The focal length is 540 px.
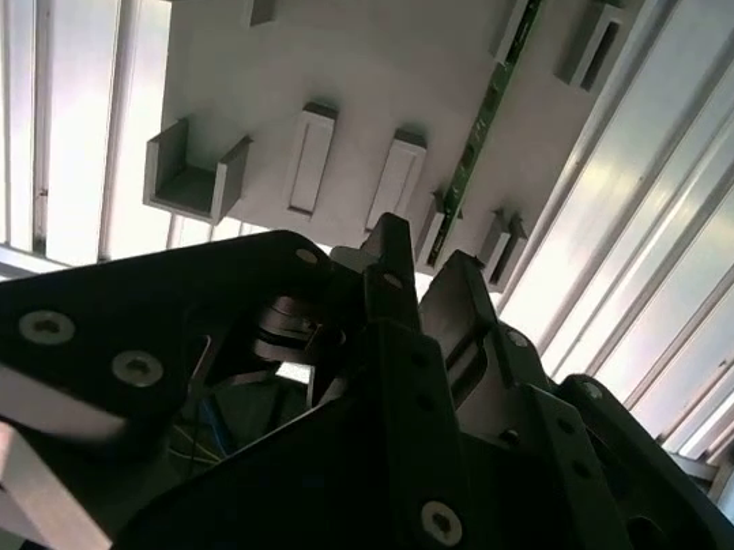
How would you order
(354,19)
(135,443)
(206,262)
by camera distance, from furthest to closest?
(354,19) → (206,262) → (135,443)

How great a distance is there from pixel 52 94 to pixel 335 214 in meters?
0.161

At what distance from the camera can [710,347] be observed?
335 mm

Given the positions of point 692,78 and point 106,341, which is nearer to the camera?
point 106,341

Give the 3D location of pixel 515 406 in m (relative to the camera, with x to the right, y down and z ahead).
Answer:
(0.027, 0.024, 0.098)

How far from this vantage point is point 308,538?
64 mm

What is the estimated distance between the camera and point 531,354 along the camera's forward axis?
122 millimetres

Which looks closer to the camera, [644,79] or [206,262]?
[206,262]

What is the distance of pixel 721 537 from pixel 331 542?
2.60 inches

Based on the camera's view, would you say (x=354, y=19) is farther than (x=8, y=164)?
No

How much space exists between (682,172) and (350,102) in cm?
18.0

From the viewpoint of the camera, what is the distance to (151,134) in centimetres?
29.7

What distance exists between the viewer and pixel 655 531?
9.0 cm

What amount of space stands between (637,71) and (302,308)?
233 mm

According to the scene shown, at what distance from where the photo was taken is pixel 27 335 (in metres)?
0.070

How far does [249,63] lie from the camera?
0.870 ft

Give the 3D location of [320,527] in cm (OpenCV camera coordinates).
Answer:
(-0.6, 3.1, 6.6)

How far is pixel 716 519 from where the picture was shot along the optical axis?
0.291ft

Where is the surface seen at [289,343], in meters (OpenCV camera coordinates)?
(-0.016, 0.015, 0.115)

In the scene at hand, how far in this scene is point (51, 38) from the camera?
276 mm

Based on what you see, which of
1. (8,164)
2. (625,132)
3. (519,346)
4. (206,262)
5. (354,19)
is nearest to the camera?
(206,262)

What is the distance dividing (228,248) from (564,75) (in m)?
0.207

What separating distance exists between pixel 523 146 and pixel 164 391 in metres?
0.243
